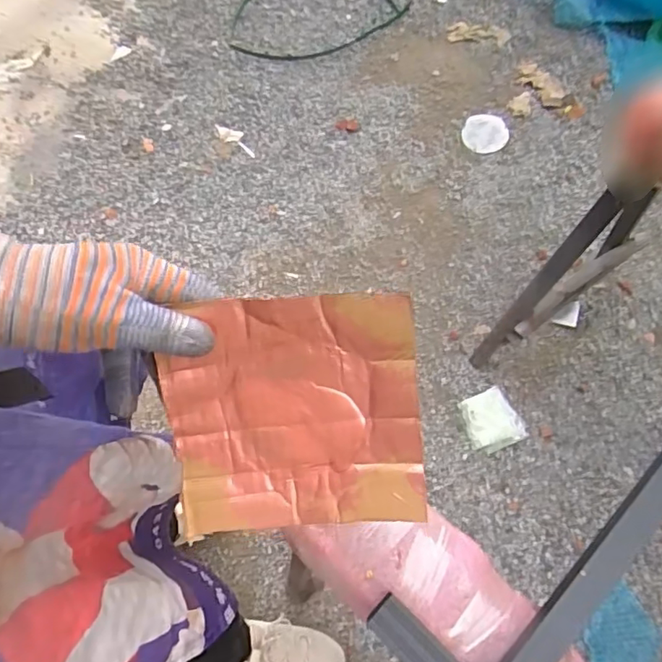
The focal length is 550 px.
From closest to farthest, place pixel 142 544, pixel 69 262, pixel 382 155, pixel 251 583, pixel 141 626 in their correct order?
pixel 69 262 → pixel 141 626 → pixel 142 544 → pixel 251 583 → pixel 382 155

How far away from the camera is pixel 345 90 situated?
1.530 meters

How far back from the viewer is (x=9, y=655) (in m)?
0.328

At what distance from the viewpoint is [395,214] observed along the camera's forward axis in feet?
4.399

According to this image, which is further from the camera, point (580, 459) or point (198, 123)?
point (198, 123)

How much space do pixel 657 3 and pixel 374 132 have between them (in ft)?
2.682

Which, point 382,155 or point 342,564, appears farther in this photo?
point 382,155

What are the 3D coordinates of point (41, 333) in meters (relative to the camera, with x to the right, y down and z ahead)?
(-0.144, 0.001, 0.273)

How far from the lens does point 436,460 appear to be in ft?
3.643

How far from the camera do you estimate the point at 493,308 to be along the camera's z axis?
1233 mm

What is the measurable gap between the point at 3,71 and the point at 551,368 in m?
1.611

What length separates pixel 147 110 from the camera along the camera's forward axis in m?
1.513

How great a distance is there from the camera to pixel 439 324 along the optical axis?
48.50 inches

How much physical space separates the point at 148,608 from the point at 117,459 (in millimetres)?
161

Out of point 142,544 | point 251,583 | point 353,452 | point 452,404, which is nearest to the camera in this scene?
point 353,452

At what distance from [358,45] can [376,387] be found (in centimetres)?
154.8

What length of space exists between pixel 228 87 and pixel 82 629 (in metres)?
1.431

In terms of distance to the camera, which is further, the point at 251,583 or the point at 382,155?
the point at 382,155

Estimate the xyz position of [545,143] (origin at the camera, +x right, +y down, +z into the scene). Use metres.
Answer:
(0.554, -0.485, 1.419)

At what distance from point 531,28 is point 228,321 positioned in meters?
1.707

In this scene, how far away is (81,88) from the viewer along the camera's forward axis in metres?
1.509

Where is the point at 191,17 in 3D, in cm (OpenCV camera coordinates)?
(-42.0, -94.5, 165.5)

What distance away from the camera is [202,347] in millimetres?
312
